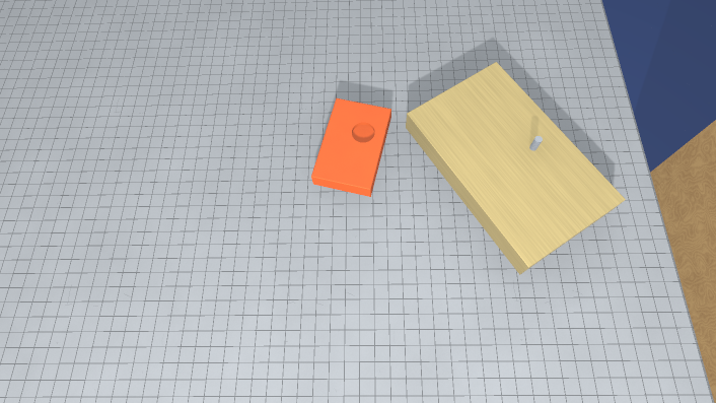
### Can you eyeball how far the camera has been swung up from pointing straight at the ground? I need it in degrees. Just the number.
21

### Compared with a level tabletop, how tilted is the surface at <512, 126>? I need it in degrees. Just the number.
0

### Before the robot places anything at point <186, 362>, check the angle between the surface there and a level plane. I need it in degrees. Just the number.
0

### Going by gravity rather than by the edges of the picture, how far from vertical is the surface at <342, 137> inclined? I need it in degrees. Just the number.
90

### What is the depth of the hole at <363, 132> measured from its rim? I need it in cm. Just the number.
0.4

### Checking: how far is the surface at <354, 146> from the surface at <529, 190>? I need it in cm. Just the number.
12.7

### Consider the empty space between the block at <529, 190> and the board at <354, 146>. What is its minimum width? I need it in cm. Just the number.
1.3

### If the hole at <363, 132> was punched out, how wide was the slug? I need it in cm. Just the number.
1.7

